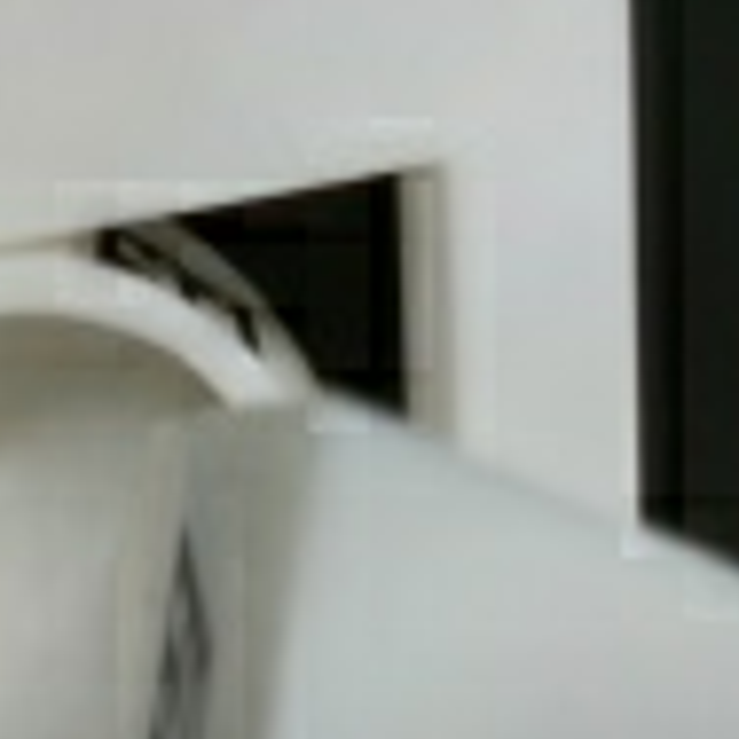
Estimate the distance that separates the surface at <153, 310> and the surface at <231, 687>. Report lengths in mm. 57
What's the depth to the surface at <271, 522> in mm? 73
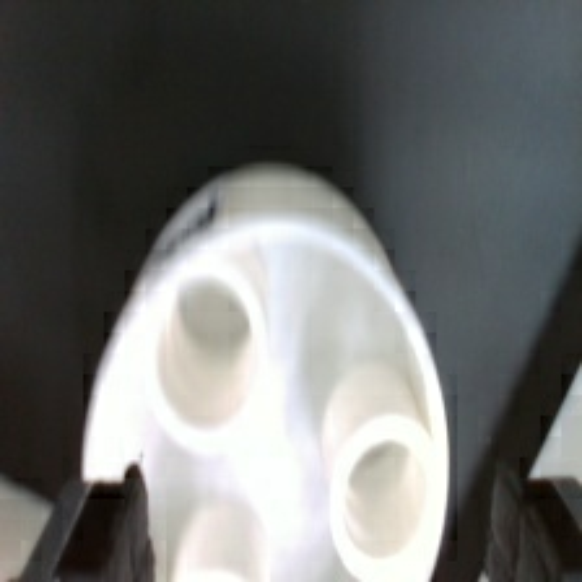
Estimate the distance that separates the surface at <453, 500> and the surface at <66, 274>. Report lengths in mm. 144
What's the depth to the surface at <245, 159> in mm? 126
